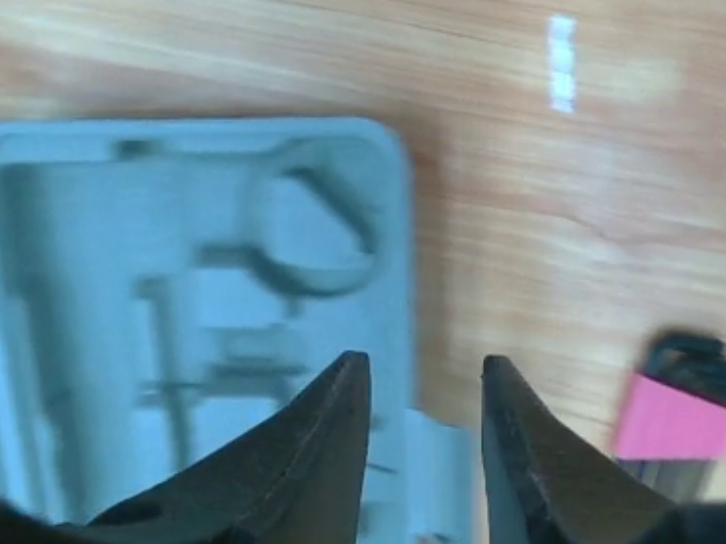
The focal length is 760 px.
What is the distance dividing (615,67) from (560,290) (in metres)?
0.067

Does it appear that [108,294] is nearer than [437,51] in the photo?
No

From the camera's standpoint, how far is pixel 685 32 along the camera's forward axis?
0.200 m

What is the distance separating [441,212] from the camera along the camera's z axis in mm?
226

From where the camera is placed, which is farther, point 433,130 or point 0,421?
point 0,421

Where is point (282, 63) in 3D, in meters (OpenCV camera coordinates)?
(-0.023, -0.060, 0.223)

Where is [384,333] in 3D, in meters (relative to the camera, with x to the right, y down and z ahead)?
(0.007, 0.018, 0.225)

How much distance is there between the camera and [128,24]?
228 millimetres

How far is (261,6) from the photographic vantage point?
22.0cm

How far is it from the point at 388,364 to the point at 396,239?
0.041 metres

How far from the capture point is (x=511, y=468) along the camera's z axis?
0.088 metres

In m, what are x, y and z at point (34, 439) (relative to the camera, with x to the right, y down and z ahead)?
(-0.100, 0.052, 0.247)

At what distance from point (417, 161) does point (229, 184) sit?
5.5 cm

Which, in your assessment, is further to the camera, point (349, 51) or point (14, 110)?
point (14, 110)

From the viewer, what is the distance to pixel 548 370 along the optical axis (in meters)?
0.233

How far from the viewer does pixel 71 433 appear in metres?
0.253

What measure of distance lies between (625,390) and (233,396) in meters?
0.120

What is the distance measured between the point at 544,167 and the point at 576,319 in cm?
4.8

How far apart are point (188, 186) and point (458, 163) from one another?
0.259ft

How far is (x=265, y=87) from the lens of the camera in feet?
0.739

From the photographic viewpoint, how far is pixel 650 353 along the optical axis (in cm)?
22.3
